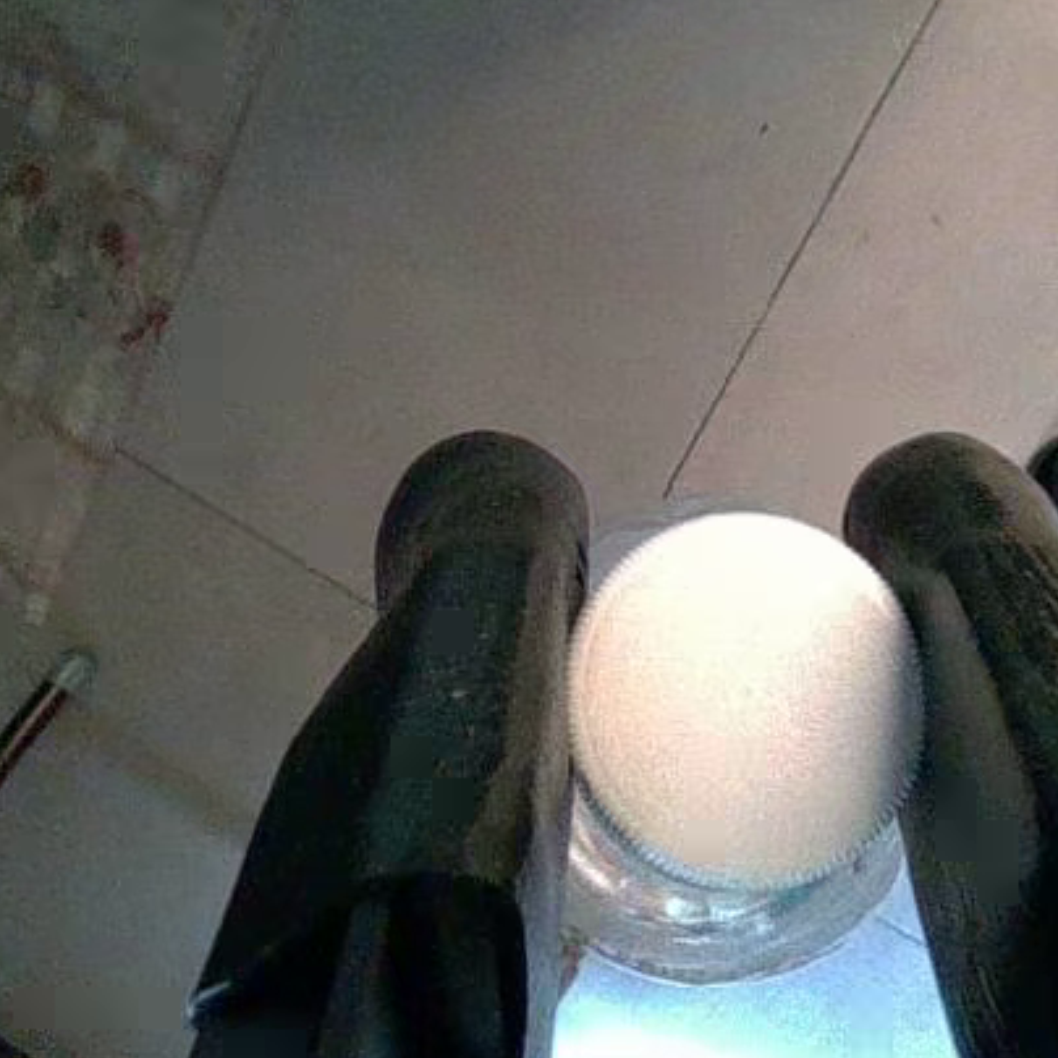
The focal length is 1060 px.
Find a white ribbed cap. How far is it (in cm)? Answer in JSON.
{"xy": [742, 653], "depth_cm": 8.0}
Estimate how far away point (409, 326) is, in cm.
69.7
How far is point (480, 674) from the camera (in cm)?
6.9
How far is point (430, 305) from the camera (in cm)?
69.1
